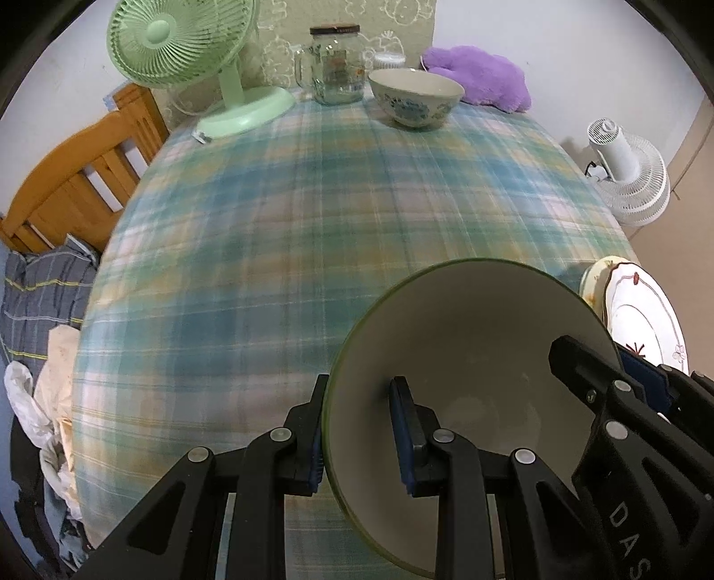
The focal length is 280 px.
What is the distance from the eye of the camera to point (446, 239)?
221 mm

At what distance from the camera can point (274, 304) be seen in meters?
0.194

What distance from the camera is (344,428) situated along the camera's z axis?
0.283 feet

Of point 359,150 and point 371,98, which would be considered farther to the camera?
point 371,98

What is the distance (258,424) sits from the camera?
0.159m

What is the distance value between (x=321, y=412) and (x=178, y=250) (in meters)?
0.227

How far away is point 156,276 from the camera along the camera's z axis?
20.5 centimetres

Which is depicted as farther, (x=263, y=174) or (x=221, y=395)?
(x=263, y=174)

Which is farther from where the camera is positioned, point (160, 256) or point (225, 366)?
point (160, 256)

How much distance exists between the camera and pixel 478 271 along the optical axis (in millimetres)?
107

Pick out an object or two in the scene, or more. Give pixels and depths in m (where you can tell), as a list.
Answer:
- wide green-rimmed bowl [472,338]: 0.118 m
- floral bowl [416,101]: 0.239 m
- wooden chair [80,178]

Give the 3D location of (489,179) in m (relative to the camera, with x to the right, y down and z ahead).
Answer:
(0.147, -0.150, 0.262)

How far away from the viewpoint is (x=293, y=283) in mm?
201

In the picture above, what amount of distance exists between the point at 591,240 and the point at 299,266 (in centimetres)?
32.6

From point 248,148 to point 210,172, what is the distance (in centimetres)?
5.8

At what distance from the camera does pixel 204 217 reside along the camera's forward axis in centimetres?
23.3

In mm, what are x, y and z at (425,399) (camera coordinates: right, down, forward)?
(30, 41, 121)

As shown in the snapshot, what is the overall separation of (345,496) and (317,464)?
14 millimetres
